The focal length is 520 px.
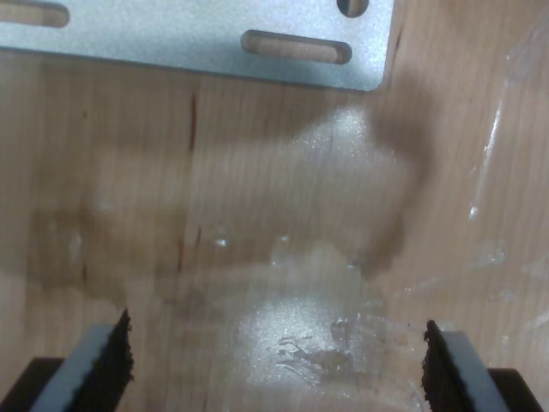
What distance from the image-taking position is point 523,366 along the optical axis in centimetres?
18.5

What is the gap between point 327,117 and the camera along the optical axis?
157mm

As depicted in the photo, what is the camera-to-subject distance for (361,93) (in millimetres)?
158

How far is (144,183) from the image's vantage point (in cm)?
15.2

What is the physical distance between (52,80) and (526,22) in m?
0.140

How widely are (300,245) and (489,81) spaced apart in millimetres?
78

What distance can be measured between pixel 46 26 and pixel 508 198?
0.147 m

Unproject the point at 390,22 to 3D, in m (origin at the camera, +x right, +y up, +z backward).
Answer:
(0.032, 0.054, -0.155)

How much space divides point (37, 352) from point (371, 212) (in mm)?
110

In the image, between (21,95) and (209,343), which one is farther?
(209,343)

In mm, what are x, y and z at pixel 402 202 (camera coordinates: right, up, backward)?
(39, 0, -166)

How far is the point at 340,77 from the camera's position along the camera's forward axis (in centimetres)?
15.2

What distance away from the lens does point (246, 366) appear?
0.169 meters

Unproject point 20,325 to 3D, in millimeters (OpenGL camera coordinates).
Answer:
(-77, -36, -155)

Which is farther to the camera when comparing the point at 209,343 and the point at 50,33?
the point at 209,343

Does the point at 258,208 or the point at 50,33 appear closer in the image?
the point at 50,33

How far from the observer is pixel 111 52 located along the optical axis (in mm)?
141

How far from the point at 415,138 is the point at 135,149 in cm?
8.5

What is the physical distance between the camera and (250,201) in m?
0.158

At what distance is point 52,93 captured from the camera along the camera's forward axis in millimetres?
143

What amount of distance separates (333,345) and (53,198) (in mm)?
97
